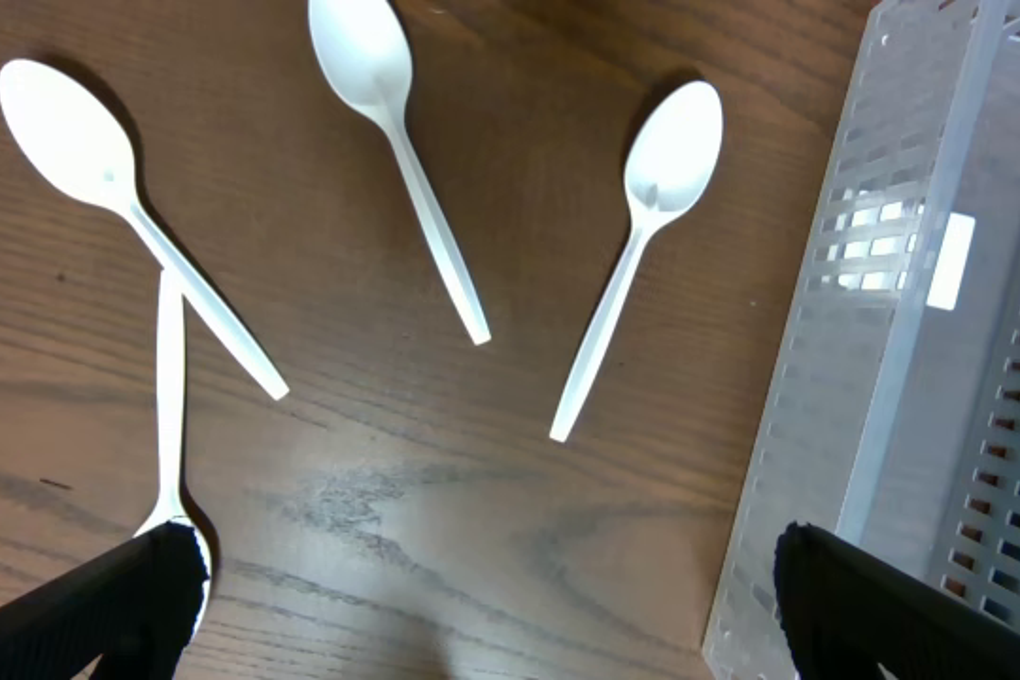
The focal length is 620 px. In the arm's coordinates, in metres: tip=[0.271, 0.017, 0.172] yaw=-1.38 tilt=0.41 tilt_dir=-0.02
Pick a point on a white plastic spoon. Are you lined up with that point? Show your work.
White plastic spoon: at (68, 133)
Going straight down, the gripper lands at: (444, 393)
Gap right in the image ≈ -0.155 m
Gap up in the image ≈ 0.110 m
Image right, in the arm's axes = (cos(yaw), sin(yaw)) = (cos(-1.38), sin(-1.38)) = (0.190, -0.982)
Image up, in the arm's axes = (-sin(yaw), cos(yaw)) = (0.982, 0.190)
Move = gap right × image right + gap up × image up = -0.155 × (0.190, -0.982) + 0.110 × (0.982, 0.190) = (0.079, 0.173) m
Target = tip + move = (0.271, 0.017) + (0.079, 0.173) = (0.350, 0.190) m
Length of the move = √(0.079² + 0.173²) = 0.190 m
Lined up (within 0.02 m)? 0.190 ≥ 0.02, so no
